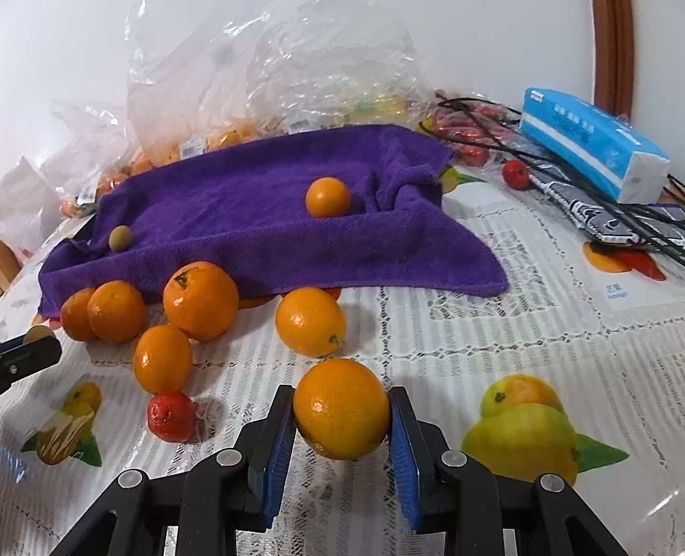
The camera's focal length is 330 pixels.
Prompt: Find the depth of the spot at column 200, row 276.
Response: Maybe 0.163 m.

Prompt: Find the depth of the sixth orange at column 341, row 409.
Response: Maybe 0.094 m.

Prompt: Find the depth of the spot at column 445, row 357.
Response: Maybe 0.147 m.

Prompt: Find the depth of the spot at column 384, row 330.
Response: Maybe 0.165 m.

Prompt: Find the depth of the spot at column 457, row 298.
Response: Maybe 0.174 m.

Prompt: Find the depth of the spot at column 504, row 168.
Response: Maybe 0.268 m.

